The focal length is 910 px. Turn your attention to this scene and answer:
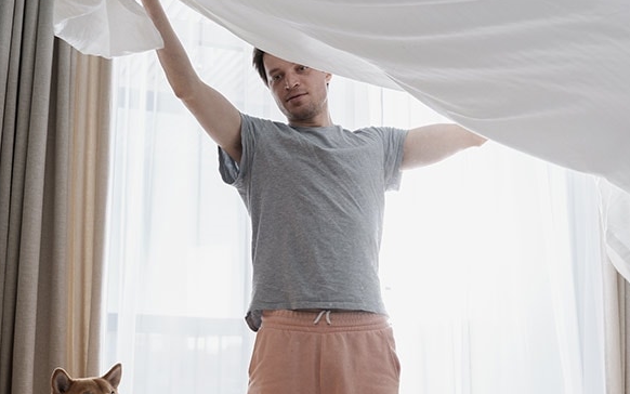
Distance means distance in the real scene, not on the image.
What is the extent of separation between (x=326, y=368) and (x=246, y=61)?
1744 mm

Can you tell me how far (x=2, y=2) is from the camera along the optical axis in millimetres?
2911

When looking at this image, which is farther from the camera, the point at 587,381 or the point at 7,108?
the point at 587,381

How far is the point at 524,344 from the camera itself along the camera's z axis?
3532 mm

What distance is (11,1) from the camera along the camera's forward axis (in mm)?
2920

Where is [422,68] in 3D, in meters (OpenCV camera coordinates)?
(0.18, -0.21, 1.49)

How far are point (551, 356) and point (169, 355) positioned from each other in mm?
1518

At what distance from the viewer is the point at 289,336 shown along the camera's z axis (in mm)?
1873

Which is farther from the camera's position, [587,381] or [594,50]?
[587,381]

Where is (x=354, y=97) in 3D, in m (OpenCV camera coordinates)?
(0.15, -0.38, 3.45)

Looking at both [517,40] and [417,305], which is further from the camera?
[417,305]

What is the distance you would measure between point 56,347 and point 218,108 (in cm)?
118

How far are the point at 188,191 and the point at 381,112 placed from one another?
2.64ft

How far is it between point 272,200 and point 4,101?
128cm

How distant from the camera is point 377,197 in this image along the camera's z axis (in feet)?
6.94

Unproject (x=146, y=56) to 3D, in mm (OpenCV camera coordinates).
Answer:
(-588, -489, 3193)

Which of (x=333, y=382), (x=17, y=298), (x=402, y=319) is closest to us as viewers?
(x=333, y=382)

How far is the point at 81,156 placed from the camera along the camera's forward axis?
3.04 m

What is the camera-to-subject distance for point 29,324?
2775 mm

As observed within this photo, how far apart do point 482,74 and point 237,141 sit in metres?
0.78

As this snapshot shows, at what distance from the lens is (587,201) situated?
373cm

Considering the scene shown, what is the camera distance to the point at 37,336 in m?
2.85

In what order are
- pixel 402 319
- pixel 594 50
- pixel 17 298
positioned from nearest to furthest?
pixel 594 50 < pixel 17 298 < pixel 402 319
